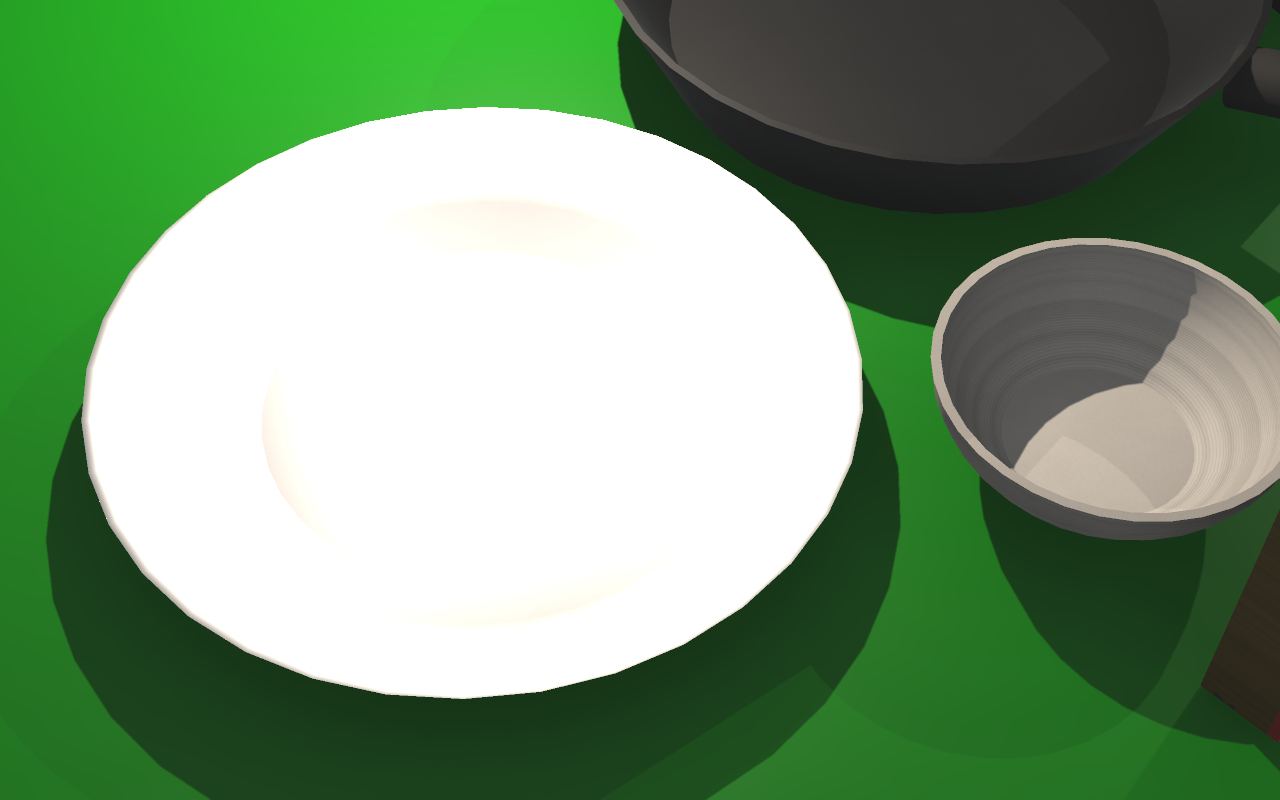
Is the plate at 472,402 nearer to the point the photo was taken from than the point at 926,55?
Yes.

Is the point at 65,55 nearer to the point the photo was taken from than the point at 718,616?
No.

Is the bowl at 1111,387 nearer to the point the photo was taken from than the point at 1007,46?
Yes.

Is the point at 1114,394 nearer to the point the photo was taken from than the point at 430,786?
No.

how far apart the point at 546,429 and the point at 65,55
Measure in centimetres. Number only.
25.6

